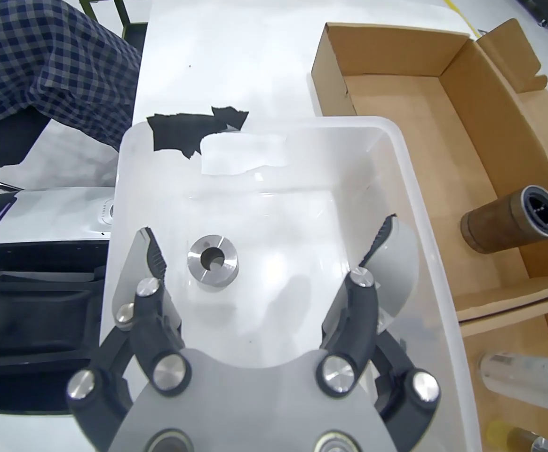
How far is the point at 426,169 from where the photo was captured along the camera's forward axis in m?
0.276

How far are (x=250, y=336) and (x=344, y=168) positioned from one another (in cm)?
18.0

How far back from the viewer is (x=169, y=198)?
23.1cm

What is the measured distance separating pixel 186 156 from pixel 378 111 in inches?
10.31

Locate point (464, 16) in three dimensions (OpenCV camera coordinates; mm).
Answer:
(1564, -1703, 1623)

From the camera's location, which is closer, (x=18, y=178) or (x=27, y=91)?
(x=27, y=91)

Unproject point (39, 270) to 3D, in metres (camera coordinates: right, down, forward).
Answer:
(-0.576, 0.110, 0.499)

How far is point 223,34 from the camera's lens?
0.318m

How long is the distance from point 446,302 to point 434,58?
0.351m

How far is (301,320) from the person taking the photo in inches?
8.41

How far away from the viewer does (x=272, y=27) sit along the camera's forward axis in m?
0.332

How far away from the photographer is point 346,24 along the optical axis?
245 mm

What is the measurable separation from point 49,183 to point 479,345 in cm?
123.0

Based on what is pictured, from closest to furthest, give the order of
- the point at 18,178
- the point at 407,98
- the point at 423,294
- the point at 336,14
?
the point at 423,294
the point at 407,98
the point at 336,14
the point at 18,178

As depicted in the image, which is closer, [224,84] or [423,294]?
[423,294]

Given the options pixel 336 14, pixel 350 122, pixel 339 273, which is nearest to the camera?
pixel 350 122

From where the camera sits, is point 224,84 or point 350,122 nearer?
point 350,122

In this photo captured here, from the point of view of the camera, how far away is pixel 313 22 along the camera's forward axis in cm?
34.7

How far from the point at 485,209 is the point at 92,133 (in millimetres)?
752

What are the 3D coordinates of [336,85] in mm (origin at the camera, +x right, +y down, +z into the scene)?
(66, -151, 234)

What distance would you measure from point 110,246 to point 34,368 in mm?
549

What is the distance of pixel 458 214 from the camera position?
26.1cm

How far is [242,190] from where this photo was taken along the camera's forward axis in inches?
9.45
